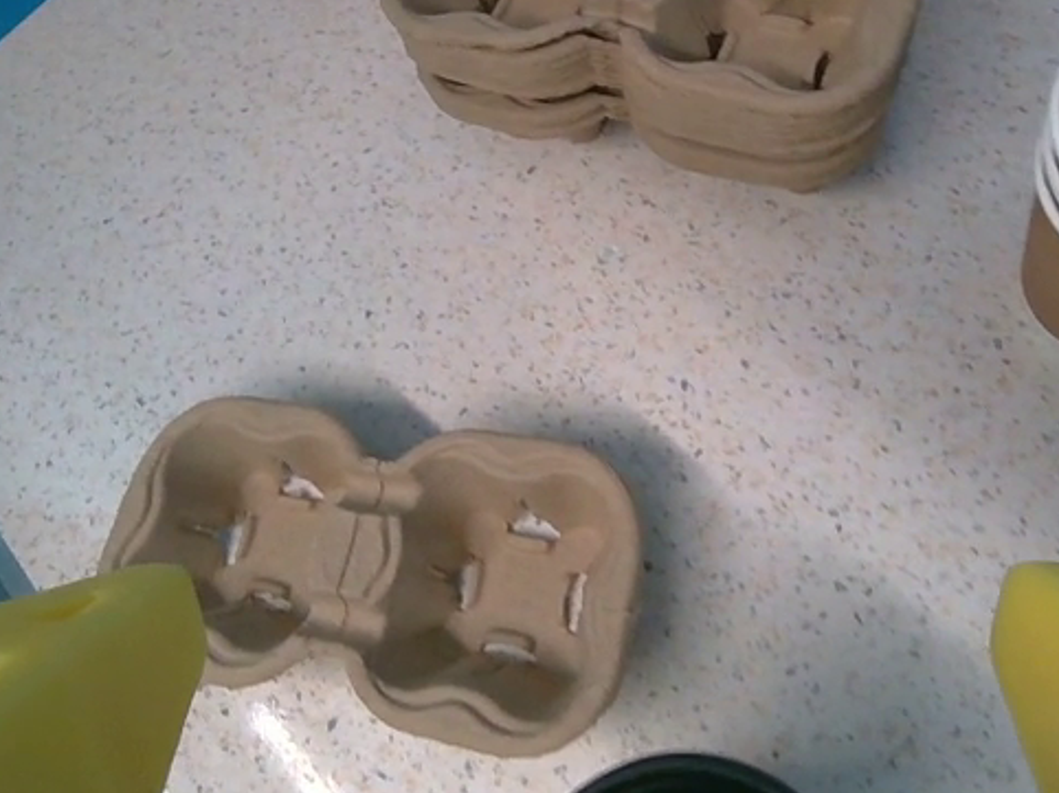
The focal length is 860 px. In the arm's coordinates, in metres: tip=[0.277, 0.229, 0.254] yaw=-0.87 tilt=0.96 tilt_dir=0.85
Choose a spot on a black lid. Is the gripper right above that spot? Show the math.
Black lid: at (644, 774)
Where the gripper would land: (739, 700)
Offset right in the picture: about -0.017 m
Offset up in the picture: about -0.020 m
Picture right, in the arm's axes = (cos(yaw), sin(yaw)) = (cos(-0.87), sin(-0.87)) = (0.645, -0.764)
Picture up, in the arm's axes = (-sin(yaw), cos(yaw)) = (0.764, 0.645)
Move = offset right * picture right + offset up * picture up = -0.017 * (0.645, -0.764) + (-0.020) * (0.764, 0.645) = (-0.026, 0.000) m
Goal = tip + move = (0.277, 0.229) + (-0.026, 0.000) = (0.251, 0.229) m
Length of the move = sqrt((-0.026)^2 + 0.000^2) = 0.026 m
Lined up (within 0.02 m)? 0.026 >= 0.02, so no
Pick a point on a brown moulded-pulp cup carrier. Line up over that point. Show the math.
Brown moulded-pulp cup carrier: at (737, 25)
Where the gripper would land: (739, 700)
Offset right in the picture: about 0.027 m
Offset up in the picture: about 0.255 m
Picture right, in the arm's axes = (cos(yaw), sin(yaw)) = (cos(-0.87), sin(-0.87)) = (0.645, -0.764)
Picture up, in the arm's axes = (-sin(yaw), cos(yaw)) = (0.764, 0.645)
Move = offset right * picture right + offset up * picture up = 0.027 * (0.645, -0.764) + 0.255 * (0.764, 0.645) = (0.212, 0.144) m
Goal = tip + move = (0.277, 0.229) + (0.212, 0.144) = (0.489, 0.373) m
Length of the move = sqrt(0.212^2 + 0.144^2) = 0.256 m
Lined up to begin with (within 0.02 m)? 0.256 >= 0.02, so no
